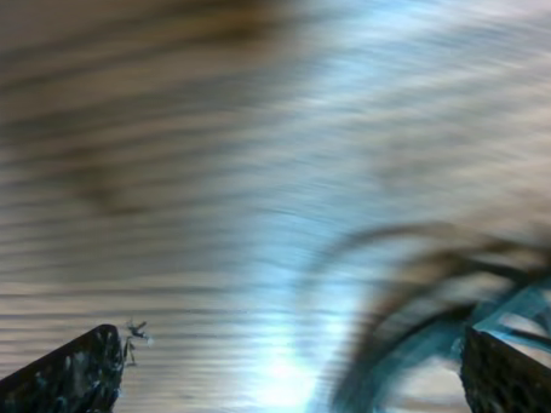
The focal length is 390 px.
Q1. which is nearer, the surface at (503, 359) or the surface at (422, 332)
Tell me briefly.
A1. The surface at (503, 359), I think.

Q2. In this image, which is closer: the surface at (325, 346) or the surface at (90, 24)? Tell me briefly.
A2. Looks like the surface at (90, 24).

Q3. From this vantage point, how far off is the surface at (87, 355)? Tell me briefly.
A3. Around 8.2 cm.

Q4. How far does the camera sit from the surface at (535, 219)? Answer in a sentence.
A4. That's 12.1 cm.

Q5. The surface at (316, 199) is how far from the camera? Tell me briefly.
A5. Estimated at 11.6 cm.

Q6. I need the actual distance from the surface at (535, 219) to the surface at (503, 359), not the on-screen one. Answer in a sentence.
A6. My estimate is 6.5 cm.

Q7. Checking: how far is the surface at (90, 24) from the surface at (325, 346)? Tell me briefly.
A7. Just about 12.6 cm.

